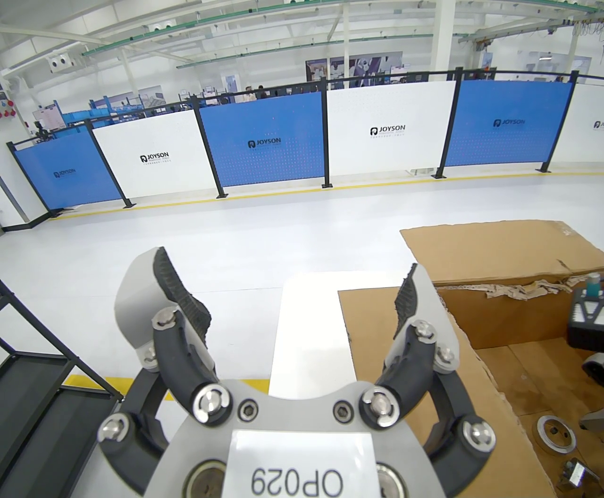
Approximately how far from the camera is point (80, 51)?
21.727 ft

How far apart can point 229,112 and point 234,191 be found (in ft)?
3.216

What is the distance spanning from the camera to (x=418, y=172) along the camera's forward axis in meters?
2.985

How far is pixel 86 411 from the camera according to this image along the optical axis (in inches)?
36.57

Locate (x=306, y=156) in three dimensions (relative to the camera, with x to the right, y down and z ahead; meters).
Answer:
(0.152, -1.209, 2.747)

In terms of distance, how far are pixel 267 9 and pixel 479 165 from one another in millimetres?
6887

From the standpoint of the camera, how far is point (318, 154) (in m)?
2.730

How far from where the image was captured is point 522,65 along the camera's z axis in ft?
22.665

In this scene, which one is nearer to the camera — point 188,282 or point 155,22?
point 188,282

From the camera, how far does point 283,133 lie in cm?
260.3

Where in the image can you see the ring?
[554, 431]

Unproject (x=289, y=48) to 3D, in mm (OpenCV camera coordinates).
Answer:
(-162, -7048, 7362)

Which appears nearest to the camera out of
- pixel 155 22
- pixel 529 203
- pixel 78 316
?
pixel 78 316

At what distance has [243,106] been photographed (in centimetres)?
245.2

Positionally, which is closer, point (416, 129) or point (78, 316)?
point (78, 316)

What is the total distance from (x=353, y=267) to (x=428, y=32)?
10431 millimetres

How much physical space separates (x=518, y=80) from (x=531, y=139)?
0.721 m

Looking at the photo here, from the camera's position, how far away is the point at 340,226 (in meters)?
2.149
